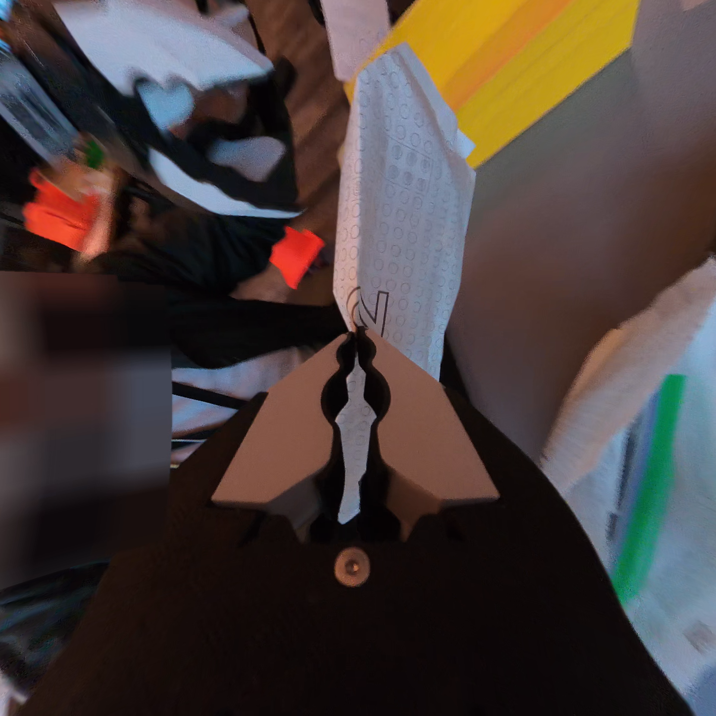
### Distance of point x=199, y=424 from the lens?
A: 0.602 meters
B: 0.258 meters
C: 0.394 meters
C: 0.394 meters

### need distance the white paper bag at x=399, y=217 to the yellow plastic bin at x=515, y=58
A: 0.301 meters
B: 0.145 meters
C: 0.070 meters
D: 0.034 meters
A: 0.301 meters

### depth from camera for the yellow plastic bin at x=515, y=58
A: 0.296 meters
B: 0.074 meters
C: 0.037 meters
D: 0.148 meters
A: 0.296 meters

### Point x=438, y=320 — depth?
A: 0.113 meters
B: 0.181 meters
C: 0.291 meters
B: 0.181 meters

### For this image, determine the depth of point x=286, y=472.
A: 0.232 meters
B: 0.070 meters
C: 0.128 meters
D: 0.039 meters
B: 0.070 meters

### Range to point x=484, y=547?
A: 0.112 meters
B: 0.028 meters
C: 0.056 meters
C: 0.056 meters

